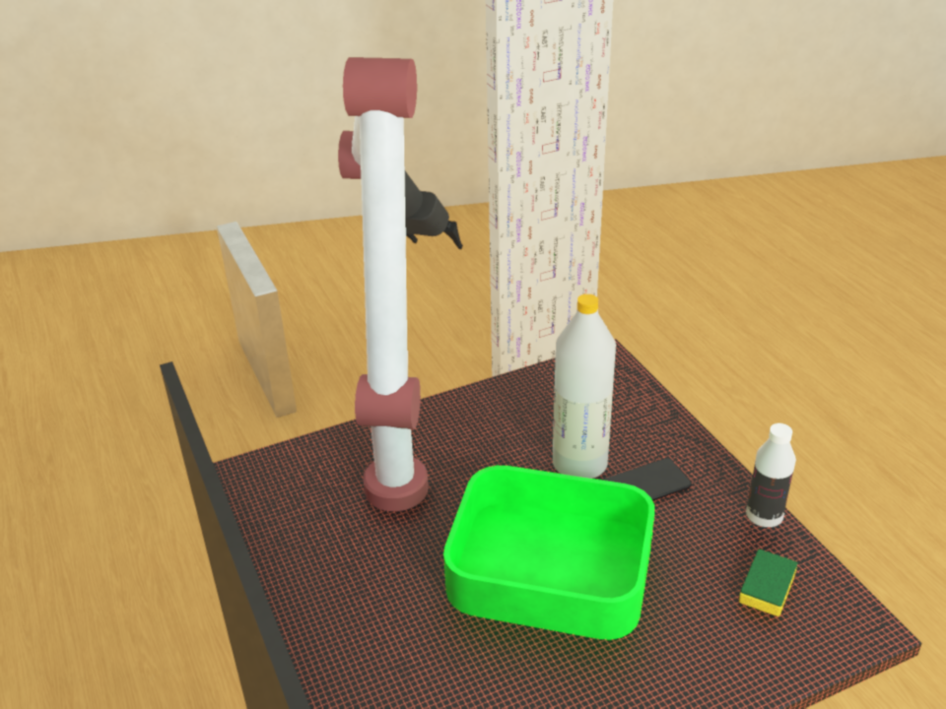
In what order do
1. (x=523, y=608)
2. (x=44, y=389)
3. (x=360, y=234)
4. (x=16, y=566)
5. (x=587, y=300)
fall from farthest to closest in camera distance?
1. (x=360, y=234)
2. (x=44, y=389)
3. (x=16, y=566)
4. (x=587, y=300)
5. (x=523, y=608)

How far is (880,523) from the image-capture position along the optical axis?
269.9 centimetres

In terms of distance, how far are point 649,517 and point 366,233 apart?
55.9 centimetres

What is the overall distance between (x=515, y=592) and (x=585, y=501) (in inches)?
8.99

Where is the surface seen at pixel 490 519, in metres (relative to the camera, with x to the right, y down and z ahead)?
(0.026, 0.249, 1.582)

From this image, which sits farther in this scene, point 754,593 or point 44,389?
point 44,389

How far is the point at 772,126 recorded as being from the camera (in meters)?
4.148

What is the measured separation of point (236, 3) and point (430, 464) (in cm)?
240.2

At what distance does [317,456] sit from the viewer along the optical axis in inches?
67.32

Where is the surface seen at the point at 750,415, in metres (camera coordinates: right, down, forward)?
(0.808, 0.177, 3.057)

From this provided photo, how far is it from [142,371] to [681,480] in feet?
7.075

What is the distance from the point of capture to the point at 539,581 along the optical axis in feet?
4.863

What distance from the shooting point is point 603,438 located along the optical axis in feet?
5.303

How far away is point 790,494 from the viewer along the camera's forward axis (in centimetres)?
279.0

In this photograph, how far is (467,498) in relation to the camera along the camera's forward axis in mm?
1518

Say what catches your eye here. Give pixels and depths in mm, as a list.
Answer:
- sponge [768,582]: 1441 mm
- bottle [772,478]: 1503 mm

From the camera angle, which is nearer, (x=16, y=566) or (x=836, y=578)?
(x=836, y=578)

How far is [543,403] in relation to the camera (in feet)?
5.924
